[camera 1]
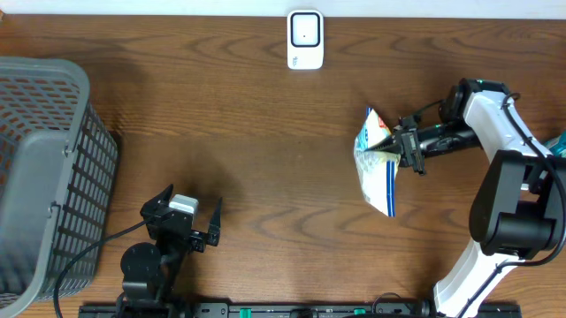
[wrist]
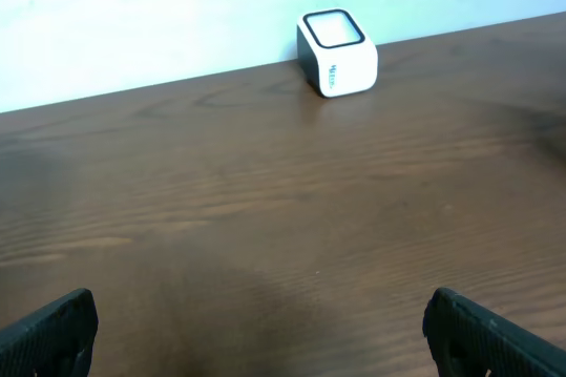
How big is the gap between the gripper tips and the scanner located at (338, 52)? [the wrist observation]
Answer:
roughly 419 mm
